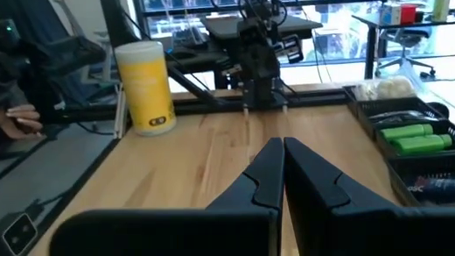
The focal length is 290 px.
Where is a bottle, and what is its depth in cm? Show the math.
Location: (430, 143)
Edge pixels: (396, 146), (452, 142)
Size in pixels = sqrt((452 - 396)^2 + (146 - 142)^2) = 56 px
True size: about 10.1 cm
Distance = focal length * true size / size in pixels = 290 * 10.1 / 56 = 52.3 cm
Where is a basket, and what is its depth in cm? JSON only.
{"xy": [439, 167], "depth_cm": 47.0}
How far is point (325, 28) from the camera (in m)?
3.630
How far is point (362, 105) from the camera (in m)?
0.679
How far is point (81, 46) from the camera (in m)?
0.892
